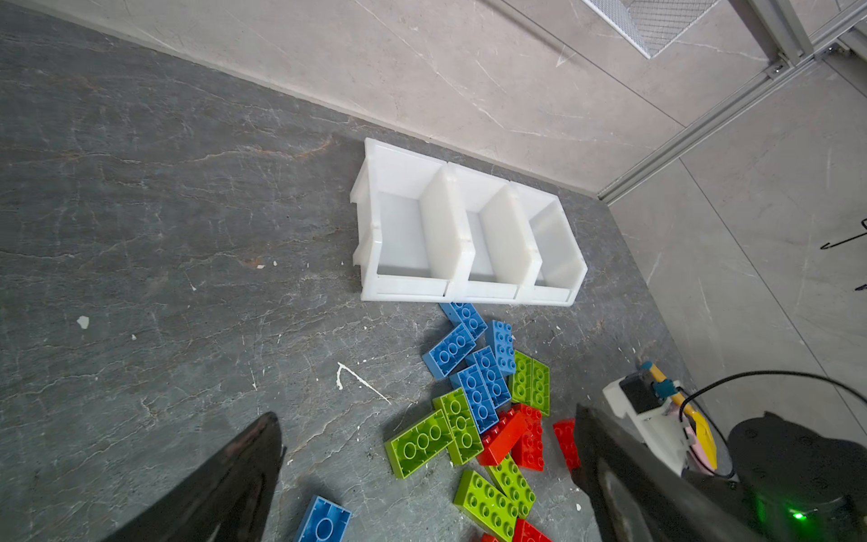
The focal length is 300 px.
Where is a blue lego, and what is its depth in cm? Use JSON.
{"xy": [449, 351], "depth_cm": 37.2}
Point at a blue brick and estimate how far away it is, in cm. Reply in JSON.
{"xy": [468, 379], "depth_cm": 36.3}
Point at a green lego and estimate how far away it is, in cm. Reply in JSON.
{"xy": [465, 446], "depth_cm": 32.1}
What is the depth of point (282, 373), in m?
0.288
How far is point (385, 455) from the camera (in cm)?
30.0
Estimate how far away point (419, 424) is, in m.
0.307
